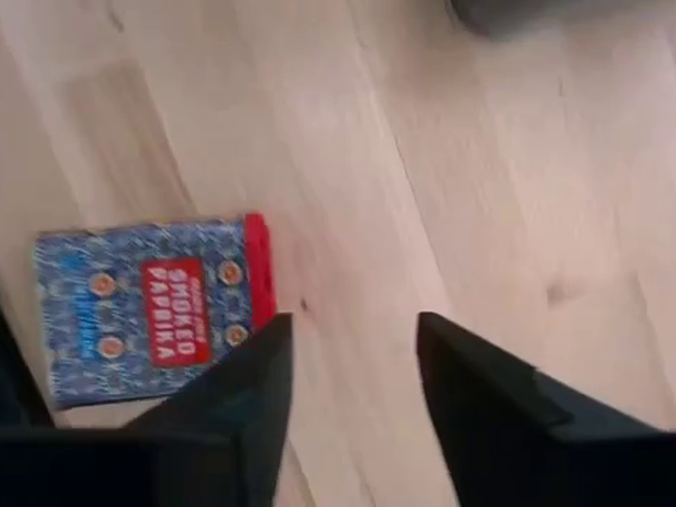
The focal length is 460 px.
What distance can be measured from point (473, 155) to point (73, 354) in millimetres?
187

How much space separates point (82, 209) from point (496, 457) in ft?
0.634

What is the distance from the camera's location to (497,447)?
0.228 feet

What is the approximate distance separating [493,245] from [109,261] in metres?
0.169

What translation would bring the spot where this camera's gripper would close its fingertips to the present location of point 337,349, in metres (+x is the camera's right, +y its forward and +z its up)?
(-0.007, 0.109, -0.028)

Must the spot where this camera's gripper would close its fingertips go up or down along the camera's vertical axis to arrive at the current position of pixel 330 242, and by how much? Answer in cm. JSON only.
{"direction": "up", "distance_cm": 2.3}

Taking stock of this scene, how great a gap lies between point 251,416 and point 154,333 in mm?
114

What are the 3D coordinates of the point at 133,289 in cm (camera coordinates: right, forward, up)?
(-7.3, 15.8, -1.3)

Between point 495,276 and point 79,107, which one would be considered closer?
point 79,107

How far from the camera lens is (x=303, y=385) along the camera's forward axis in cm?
21.8

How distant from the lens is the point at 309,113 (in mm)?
205

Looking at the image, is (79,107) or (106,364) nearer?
(106,364)

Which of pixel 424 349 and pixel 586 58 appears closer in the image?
pixel 424 349

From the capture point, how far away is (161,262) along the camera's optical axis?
0.159 meters

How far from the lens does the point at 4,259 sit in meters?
0.194

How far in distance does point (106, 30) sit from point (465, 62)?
160 mm

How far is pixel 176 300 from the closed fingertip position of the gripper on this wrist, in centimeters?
8.1

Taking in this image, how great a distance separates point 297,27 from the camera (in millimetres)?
201

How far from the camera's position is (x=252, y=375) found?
70mm

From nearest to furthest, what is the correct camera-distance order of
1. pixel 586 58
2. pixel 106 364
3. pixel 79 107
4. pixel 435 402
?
1. pixel 435 402
2. pixel 106 364
3. pixel 79 107
4. pixel 586 58

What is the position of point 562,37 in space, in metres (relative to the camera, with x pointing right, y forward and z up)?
(0.105, 0.216, 0.101)

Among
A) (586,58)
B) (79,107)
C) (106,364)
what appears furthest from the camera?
(586,58)

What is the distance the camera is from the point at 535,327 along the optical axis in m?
0.230

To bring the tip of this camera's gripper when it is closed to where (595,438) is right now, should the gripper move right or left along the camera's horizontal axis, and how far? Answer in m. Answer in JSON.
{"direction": "right", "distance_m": 0.022}

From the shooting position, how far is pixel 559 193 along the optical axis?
22.4cm

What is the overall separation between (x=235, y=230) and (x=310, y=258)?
0.189 feet

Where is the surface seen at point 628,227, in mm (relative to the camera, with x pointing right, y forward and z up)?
(144, 230, 13)
